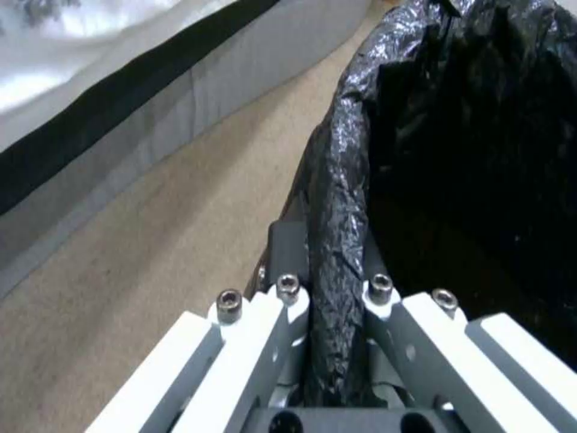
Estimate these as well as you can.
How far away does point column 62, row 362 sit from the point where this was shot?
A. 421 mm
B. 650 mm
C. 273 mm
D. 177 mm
A
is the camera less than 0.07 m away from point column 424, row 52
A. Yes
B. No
B
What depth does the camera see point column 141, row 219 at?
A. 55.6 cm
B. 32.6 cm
A
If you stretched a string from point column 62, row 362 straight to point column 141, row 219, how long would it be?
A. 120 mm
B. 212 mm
B
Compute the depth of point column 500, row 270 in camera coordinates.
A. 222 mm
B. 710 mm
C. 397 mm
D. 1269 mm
A
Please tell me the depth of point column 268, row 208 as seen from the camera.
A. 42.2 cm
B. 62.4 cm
B
